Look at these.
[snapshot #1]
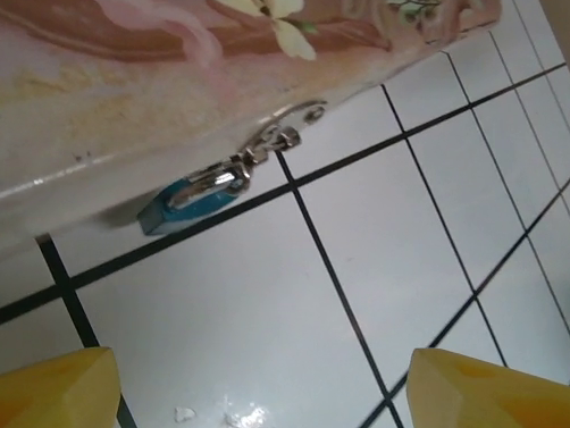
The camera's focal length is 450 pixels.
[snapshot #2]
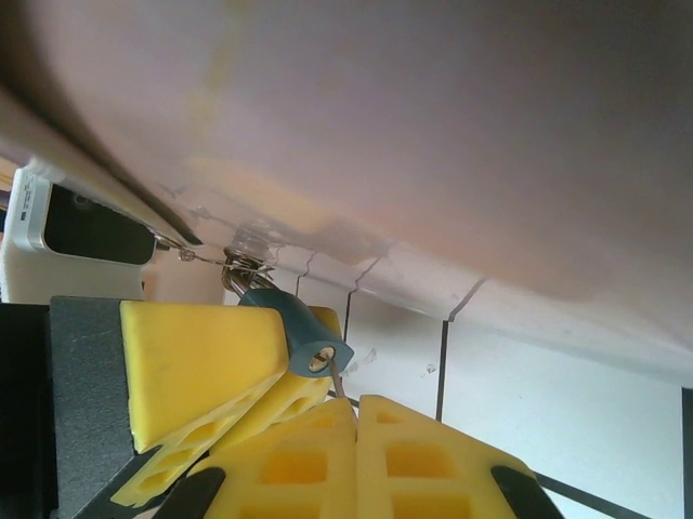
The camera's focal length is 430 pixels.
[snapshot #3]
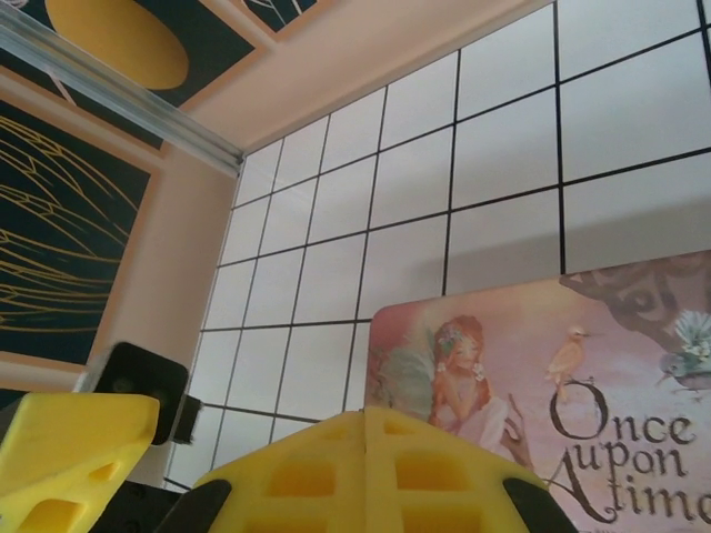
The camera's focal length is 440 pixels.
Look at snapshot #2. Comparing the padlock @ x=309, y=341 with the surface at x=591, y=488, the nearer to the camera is the padlock @ x=309, y=341.
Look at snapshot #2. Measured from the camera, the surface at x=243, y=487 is 5.9 cm away.
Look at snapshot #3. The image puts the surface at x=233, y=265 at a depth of 64.3 cm.
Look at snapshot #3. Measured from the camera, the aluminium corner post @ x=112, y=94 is 65.4 cm away.
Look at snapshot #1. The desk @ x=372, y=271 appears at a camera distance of 21.0 cm.
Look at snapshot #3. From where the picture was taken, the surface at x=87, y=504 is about 10.9 cm away.
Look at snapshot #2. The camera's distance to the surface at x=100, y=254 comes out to 16.3 cm.
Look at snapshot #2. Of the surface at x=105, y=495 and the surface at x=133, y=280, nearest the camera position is the surface at x=105, y=495.
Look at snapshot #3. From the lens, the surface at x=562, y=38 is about 38.8 cm away.
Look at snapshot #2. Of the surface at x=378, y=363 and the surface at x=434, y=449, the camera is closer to the surface at x=434, y=449.
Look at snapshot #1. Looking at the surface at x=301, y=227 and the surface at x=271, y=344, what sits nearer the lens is the surface at x=271, y=344.
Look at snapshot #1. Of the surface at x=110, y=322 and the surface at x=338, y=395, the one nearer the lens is the surface at x=110, y=322.
